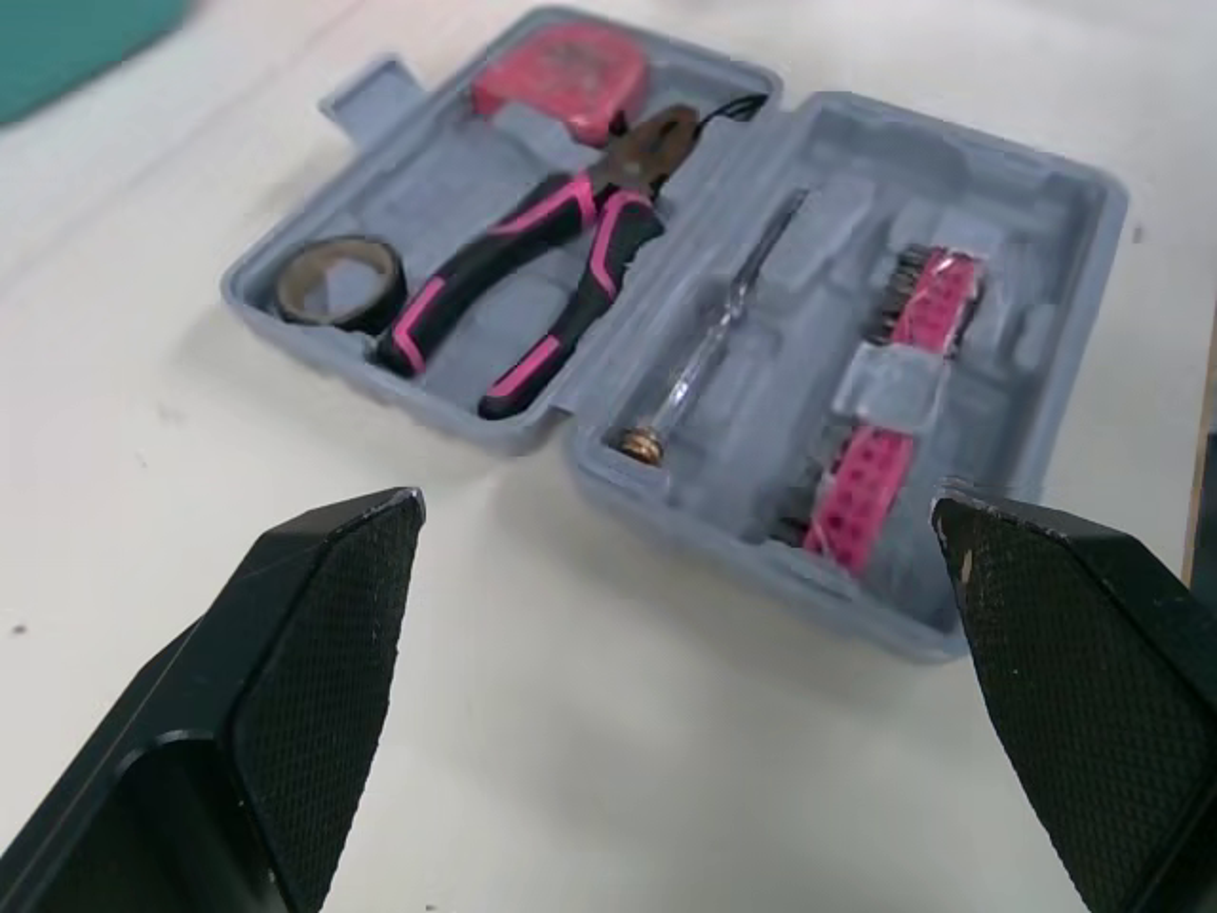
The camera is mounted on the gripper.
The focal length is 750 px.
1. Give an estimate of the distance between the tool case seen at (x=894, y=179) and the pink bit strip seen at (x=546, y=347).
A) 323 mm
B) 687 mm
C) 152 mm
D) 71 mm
C
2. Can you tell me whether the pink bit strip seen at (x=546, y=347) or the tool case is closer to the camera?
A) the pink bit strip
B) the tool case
A
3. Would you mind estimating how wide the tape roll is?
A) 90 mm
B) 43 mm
B
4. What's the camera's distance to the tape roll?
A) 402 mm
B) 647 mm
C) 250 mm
C
